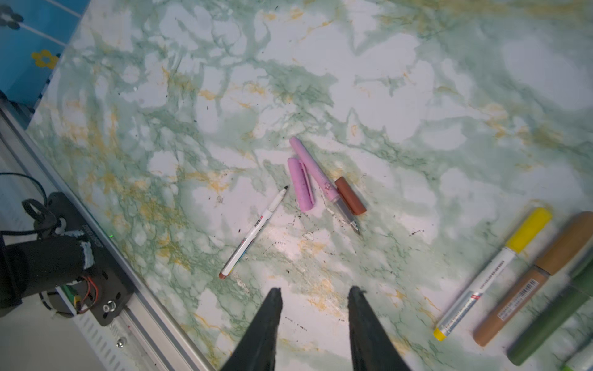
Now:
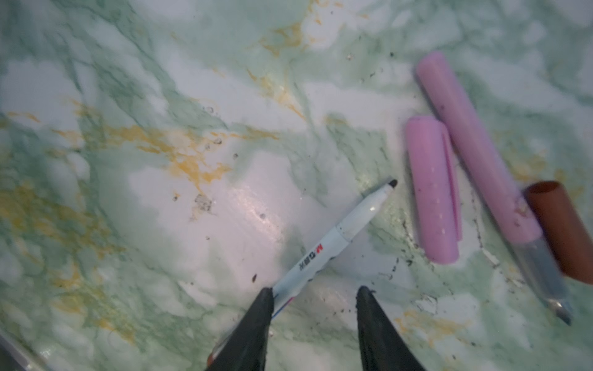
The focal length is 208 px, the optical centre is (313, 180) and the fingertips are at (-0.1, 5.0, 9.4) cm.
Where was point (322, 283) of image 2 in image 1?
[266, 230]
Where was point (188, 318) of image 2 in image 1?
[212, 254]
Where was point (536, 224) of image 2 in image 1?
[338, 194]
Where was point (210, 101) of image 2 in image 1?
[223, 159]
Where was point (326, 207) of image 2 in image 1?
[265, 196]
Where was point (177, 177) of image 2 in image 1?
[210, 190]
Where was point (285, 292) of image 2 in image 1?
[251, 236]
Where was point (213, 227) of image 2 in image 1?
[223, 209]
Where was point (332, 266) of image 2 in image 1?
[269, 222]
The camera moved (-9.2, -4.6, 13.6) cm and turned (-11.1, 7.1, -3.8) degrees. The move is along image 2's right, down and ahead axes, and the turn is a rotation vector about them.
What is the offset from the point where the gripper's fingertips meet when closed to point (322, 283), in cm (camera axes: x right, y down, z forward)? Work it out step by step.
Same point in image 1: (266, 230)
Lens distortion: small
Corrected for the turn = (266, 230) rotated by (11.1, -7.1, 3.8) degrees = (238, 186)
Disparity in y = 186 − 283 = -97 px
Pixels from centre = 186 − 180 = 6 px
Depth = (focal length × move down − pixels from centre × move ahead) / disparity = (208 × (-4.6) − 6 × 13.6) / (-97) = (-956.8 − 81.6) / (-97) = -1038.4 / (-97) = 10.7 cm
Right of the camera ≈ 0.5 cm
Down from the camera ≈ 5.0 cm
From the fingertips = (right, down, depth) − fingertips = (0.5, 5.0, 10.7) − (-0.1, 5.0, 9.4) = (0.6, 0.0, 1.3) cm
Is that point where the fingertips would close? maybe
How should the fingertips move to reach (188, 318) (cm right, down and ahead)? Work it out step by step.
Same point in image 1: (212, 254)
Lens distortion: small
Corrected for the turn = (212, 254) rotated by (11.1, -7.1, 3.8) degrees = (180, 207)
Disparity in y = 207 − 318 = -111 px
Pixels from centre = 207 − 180 = 27 px
Depth = (focal length × move down − pixels from centre × move ahead) / disparity = (208 × (-4.6) − 27 × 13.6) / (-111) = (-956.8 − 367.2) / (-111) = -1324 / (-111) = 11.9 cm
Right of the camera ≈ -7.2 cm
Down from the camera ≈ 7.5 cm
From the fingertips = (right, down, depth) − fingertips = (-7.2, 7.5, 11.9) − (-0.1, 5.0, 9.4) = (-7.1, 2.5, 2.5) cm
Is that point where the fingertips would close? no
